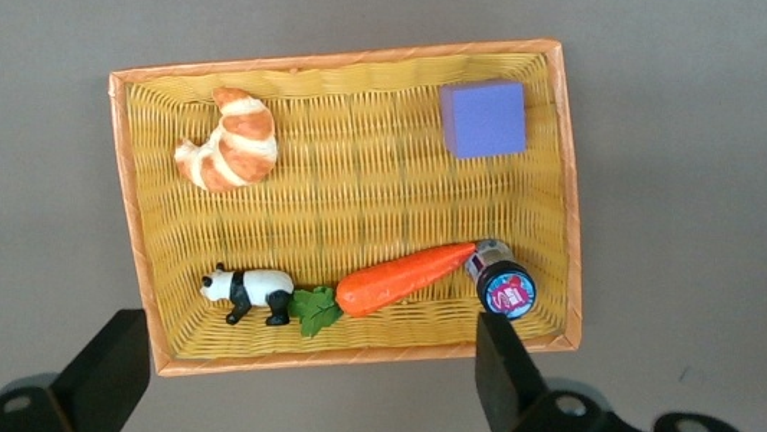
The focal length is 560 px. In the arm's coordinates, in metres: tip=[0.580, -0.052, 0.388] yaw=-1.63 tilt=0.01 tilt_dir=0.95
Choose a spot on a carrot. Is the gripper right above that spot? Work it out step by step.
Carrot: pixel (376, 287)
Going straight down, the gripper lands at: (340, 165)
Offset right in the picture ≈ 0.032 m
Offset up in the picture ≈ -0.114 m
Picture right, in the arm's axes = (cos(yaw), sin(yaw)) = (cos(-1.63), sin(-1.63)) = (-0.059, -0.998)
Picture up, in the arm's axes = (-sin(yaw), cos(yaw)) = (0.998, -0.059)
Move = offset right · picture right + offset up · picture up = 0.032 · (-0.059, -0.998) + (-0.114) · (0.998, -0.059) = (-0.116, -0.025) m
Target = tip + move = (0.580, -0.052) + (-0.116, -0.025) = (0.464, -0.077) m
Distance to move = √((-0.116)² + (-0.025)²) = 0.119 m
Lined up (within 0.02 m)? 0.119 ≥ 0.02, so no
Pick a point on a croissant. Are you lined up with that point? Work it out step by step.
Croissant: pixel (238, 156)
Going straight down, the gripper lands at: (340, 165)
Offset right in the picture ≈ -0.091 m
Offset up in the picture ≈ 0.017 m
Picture right, in the arm's axes = (cos(yaw), sin(yaw)) = (cos(-1.63), sin(-1.63)) = (-0.059, -0.998)
Picture up, in the arm's axes = (-sin(yaw), cos(yaw)) = (0.998, -0.059)
Move = offset right · picture right + offset up · picture up = -0.091 · (-0.059, -0.998) + 0.017 · (0.998, -0.059) = (0.022, 0.090) m
Target = tip + move = (0.580, -0.052) + (0.022, 0.090) = (0.602, 0.038) m
Distance to move = √(0.022² + 0.090²) = 0.093 m
Lined up (within 0.02 m)? 0.093 ≥ 0.02, so no
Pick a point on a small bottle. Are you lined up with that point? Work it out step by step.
Small bottle: pixel (507, 290)
Going straight down, the gripper lands at: (340, 165)
Offset right in the picture ≈ 0.141 m
Offset up in the picture ≈ -0.100 m
Picture right, in the arm's axes = (cos(yaw), sin(yaw)) = (cos(-1.63), sin(-1.63)) = (-0.059, -0.998)
Picture up, in the arm's axes = (-sin(yaw), cos(yaw)) = (0.998, -0.059)
Move = offset right · picture right + offset up · picture up = 0.141 · (-0.059, -0.998) + (-0.100) · (0.998, -0.059) = (-0.108, -0.135) m
Target = tip + move = (0.580, -0.052) + (-0.108, -0.135) = (0.472, -0.187) m
Distance to move = √((-0.108)² + (-0.135)²) = 0.173 m
Lined up (within 0.02 m)? 0.173 ≥ 0.02, so no
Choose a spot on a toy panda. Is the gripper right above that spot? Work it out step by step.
Toy panda: pixel (253, 287)
Going straight down, the gripper lands at: (340, 165)
Offset right in the picture ≈ -0.086 m
Offset up in the picture ≈ -0.112 m
Picture right, in the arm's axes = (cos(yaw), sin(yaw)) = (cos(-1.63), sin(-1.63)) = (-0.059, -0.998)
Picture up, in the arm's axes = (-sin(yaw), cos(yaw)) = (0.998, -0.059)
Move = offset right · picture right + offset up · picture up = -0.086 · (-0.059, -0.998) + (-0.112) · (0.998, -0.059) = (-0.107, 0.092) m
Target = tip + move = (0.580, -0.052) + (-0.107, 0.092) = (0.473, 0.040) m
Distance to move = √((-0.107)² + 0.092²) = 0.141 m
Lined up (within 0.02 m)? 0.141 ≥ 0.02, so no
